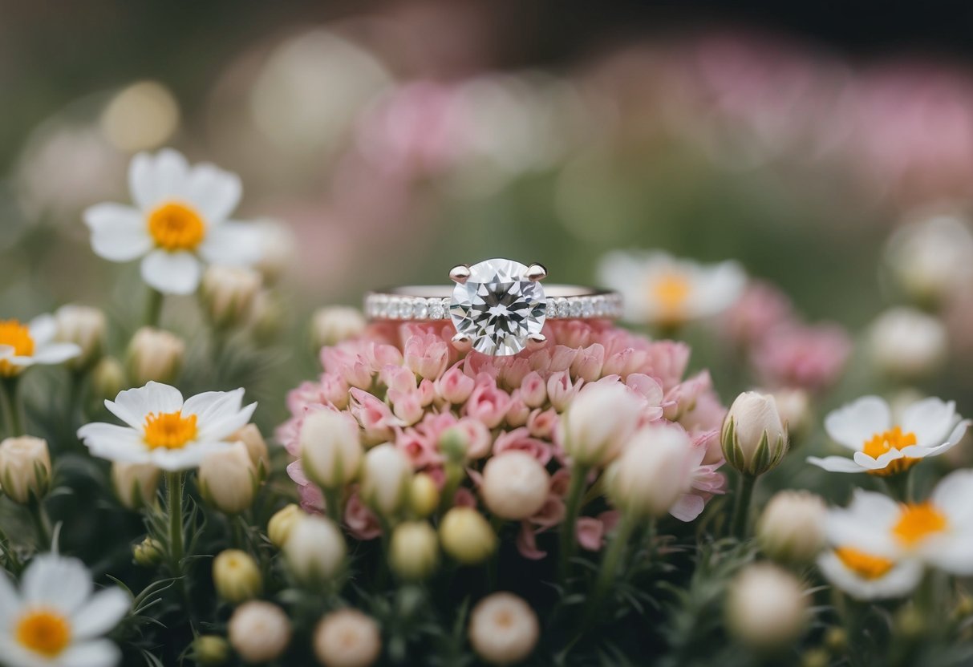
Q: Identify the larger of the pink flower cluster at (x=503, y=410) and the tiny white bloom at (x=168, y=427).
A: The pink flower cluster
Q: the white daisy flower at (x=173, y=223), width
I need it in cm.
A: 1.7 cm
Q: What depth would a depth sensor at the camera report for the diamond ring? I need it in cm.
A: 9.6 cm
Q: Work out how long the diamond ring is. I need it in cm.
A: 2.0 cm
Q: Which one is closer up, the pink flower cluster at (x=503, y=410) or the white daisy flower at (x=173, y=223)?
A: The pink flower cluster
